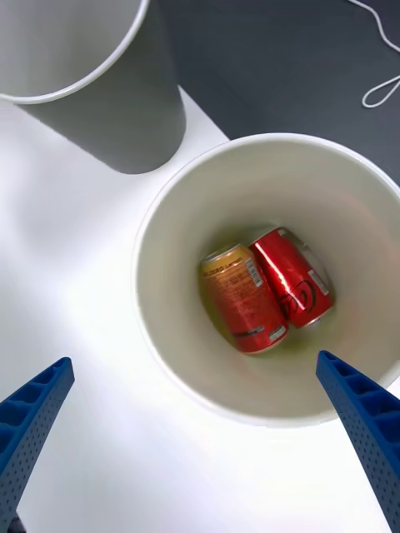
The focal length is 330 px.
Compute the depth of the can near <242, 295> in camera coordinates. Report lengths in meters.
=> 0.358m or so.
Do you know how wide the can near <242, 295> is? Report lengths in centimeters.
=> It's about 6.3cm across.
